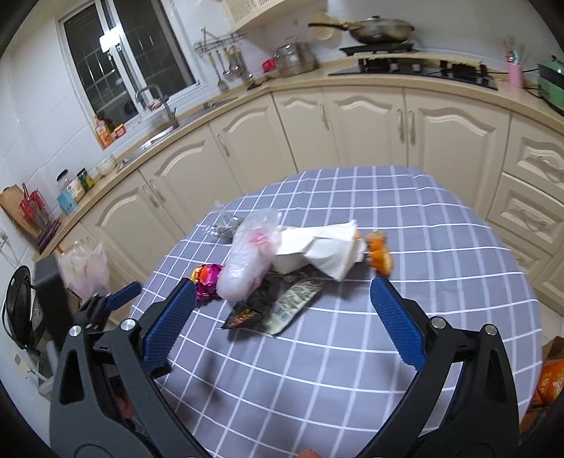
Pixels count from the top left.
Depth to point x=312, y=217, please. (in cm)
31
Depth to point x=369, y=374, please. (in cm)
14
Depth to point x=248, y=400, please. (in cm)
15
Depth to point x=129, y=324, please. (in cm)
7
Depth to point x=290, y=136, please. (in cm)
131
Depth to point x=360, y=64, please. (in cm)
89
